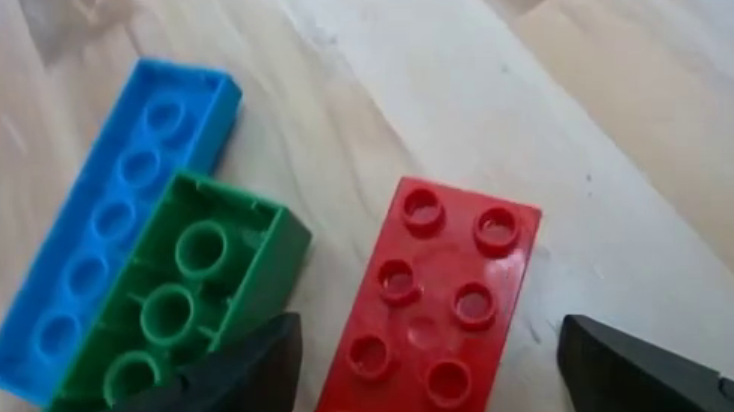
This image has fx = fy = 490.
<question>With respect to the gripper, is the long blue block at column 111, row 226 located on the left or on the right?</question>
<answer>Left</answer>
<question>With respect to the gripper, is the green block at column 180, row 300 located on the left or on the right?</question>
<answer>Left</answer>
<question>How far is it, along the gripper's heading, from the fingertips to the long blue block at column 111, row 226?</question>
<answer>0.016 metres</answer>
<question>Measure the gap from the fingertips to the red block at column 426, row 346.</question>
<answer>0.022 metres</answer>
